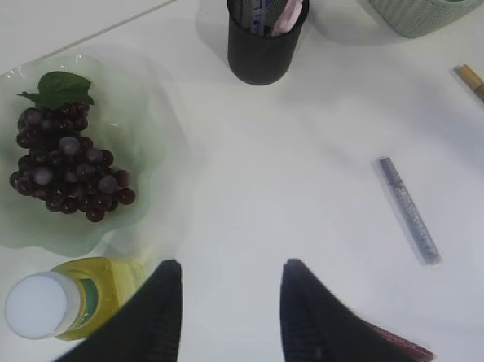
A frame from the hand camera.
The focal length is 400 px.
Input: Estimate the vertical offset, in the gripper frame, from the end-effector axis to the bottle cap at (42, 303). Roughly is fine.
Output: 8 centimetres down
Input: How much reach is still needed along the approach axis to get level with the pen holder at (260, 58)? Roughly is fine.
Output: 36 centimetres
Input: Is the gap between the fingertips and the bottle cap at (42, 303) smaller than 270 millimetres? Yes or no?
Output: yes
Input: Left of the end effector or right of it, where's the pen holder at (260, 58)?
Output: right
